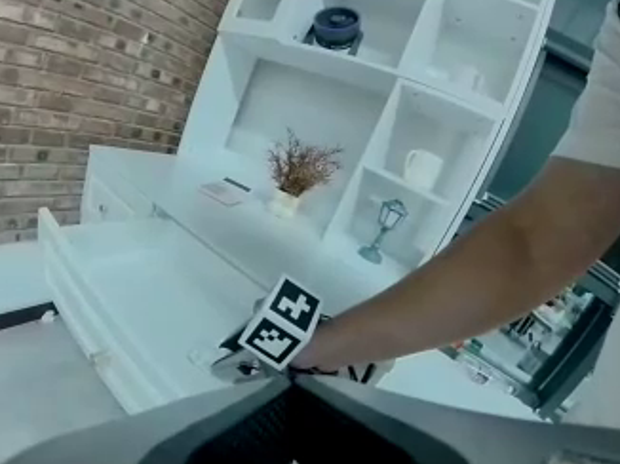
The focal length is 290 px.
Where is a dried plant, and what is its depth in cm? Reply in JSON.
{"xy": [299, 166], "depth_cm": 81.0}
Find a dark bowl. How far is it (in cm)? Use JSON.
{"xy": [331, 27], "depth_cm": 78.2}
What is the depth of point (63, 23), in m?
0.62
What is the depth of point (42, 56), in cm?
62.5
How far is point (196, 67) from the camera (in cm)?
109.3
